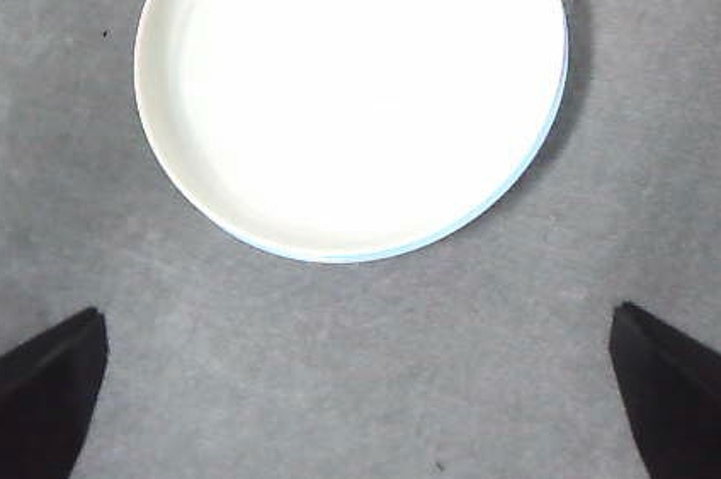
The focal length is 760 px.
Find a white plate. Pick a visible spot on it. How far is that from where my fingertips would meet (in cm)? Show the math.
Where the fingertips would meet: pixel (364, 331), depth ≈ 12.3 cm
White plate: pixel (349, 50), depth ≈ 38.4 cm
Forward = object depth − fingertip depth = 38.4 − 12.3 = 26.1 cm
Right of the fingertips ≈ -0.6 cm
Down from the fingertips ≈ -7.8 cm
Distance = √(forward² + right² + down²) = √(26.1² + (-0.6)² + (-7.8)²) = 27.2 cm
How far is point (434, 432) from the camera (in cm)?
31.9
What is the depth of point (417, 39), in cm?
38.0
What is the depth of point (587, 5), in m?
0.373
